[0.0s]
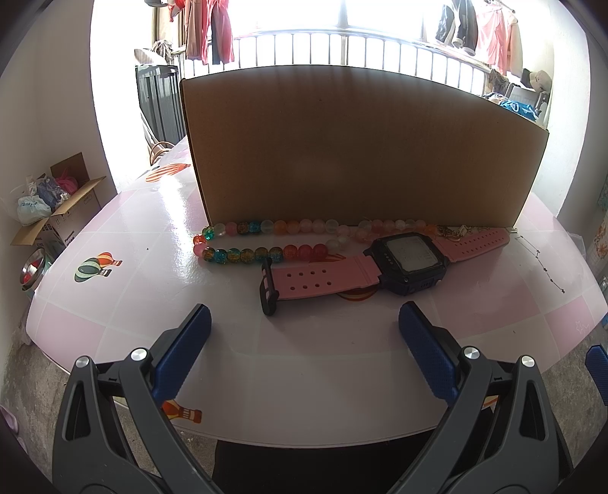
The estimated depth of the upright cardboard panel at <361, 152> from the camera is 0.14 m.
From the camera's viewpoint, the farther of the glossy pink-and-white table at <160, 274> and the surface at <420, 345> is the glossy pink-and-white table at <160, 274>.
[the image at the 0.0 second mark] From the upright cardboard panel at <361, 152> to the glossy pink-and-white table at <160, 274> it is 0.16 m.
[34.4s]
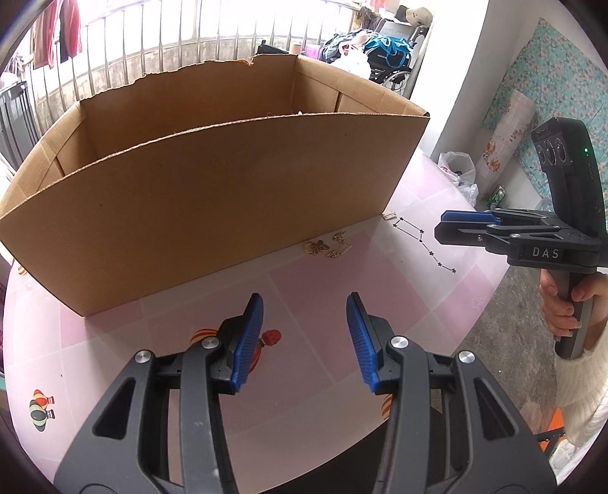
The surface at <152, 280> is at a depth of 0.13 m.
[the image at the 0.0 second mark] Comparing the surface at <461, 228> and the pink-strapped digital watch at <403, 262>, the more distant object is the surface at <461, 228>.
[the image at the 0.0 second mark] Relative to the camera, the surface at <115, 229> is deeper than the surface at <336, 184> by 0.03 m.
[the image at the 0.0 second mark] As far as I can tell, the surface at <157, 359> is 0.06 m from the camera.
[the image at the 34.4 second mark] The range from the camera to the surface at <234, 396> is 0.11 m.
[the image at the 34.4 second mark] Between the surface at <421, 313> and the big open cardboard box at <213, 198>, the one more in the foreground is the big open cardboard box at <213, 198>.
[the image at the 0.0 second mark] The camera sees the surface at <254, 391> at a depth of 0.08 m.
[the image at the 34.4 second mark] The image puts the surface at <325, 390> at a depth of 0.12 m.
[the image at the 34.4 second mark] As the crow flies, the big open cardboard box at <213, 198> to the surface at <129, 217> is 0.04 m.
